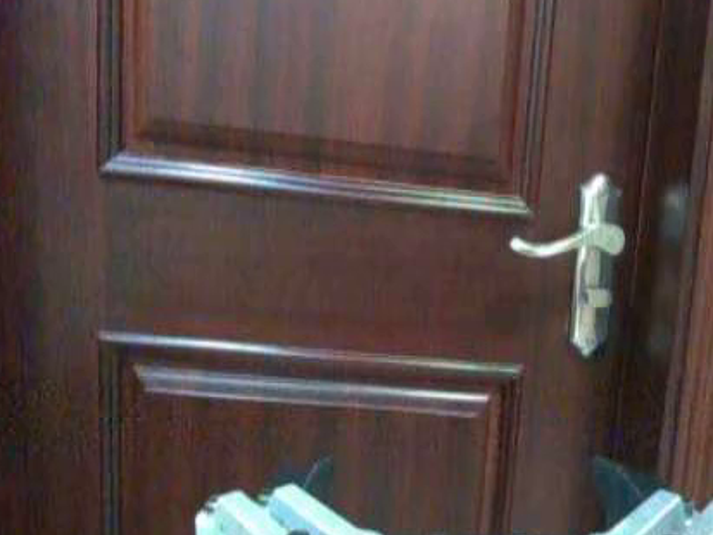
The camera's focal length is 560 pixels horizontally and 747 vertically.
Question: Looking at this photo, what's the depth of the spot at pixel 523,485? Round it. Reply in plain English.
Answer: The distance from the camera to the spot at pixel 523,485 comes out to 62 centimetres.

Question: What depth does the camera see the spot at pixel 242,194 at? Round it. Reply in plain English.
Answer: From the viewpoint of this photo, the spot at pixel 242,194 is 59 centimetres away.

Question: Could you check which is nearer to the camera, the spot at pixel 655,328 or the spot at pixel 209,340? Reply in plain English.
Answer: Of the spot at pixel 655,328 and the spot at pixel 209,340, the shallower in depth is the spot at pixel 655,328.

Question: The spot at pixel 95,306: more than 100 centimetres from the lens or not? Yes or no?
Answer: No

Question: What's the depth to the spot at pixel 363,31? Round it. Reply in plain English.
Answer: The spot at pixel 363,31 has a depth from the camera of 57 centimetres.

